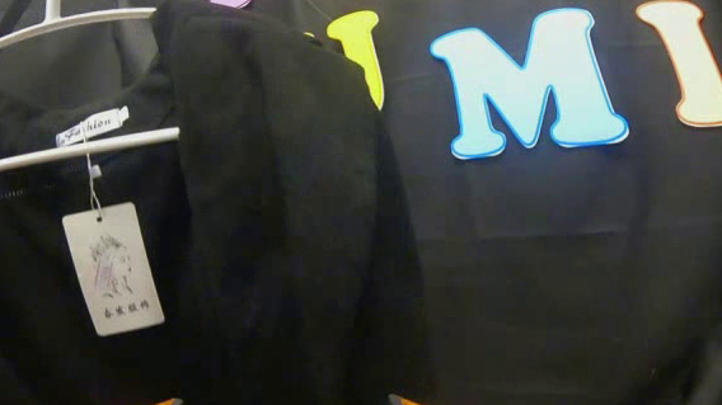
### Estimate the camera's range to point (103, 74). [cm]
109.3cm

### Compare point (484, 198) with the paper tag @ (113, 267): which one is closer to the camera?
The paper tag @ (113, 267)

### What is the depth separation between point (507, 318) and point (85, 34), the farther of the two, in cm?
27.8cm

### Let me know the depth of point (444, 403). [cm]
80.2cm

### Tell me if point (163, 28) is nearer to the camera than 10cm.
Nope

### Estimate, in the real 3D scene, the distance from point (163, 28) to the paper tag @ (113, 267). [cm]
16.9cm

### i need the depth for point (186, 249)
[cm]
22.8cm

